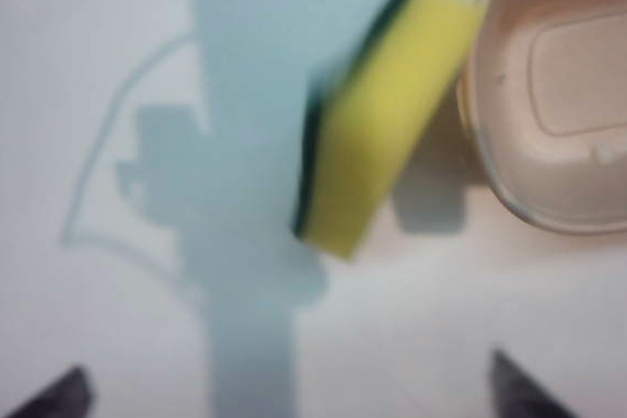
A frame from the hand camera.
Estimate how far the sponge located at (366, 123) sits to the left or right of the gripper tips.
1.7 centimeters to the right.
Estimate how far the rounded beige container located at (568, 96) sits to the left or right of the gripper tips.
11.5 centimeters to the right.
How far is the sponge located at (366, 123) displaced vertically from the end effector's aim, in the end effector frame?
2.7 centimeters up.
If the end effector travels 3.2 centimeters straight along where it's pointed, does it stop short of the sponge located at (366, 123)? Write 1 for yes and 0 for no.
1
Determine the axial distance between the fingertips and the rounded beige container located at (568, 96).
~15.6 centimeters.
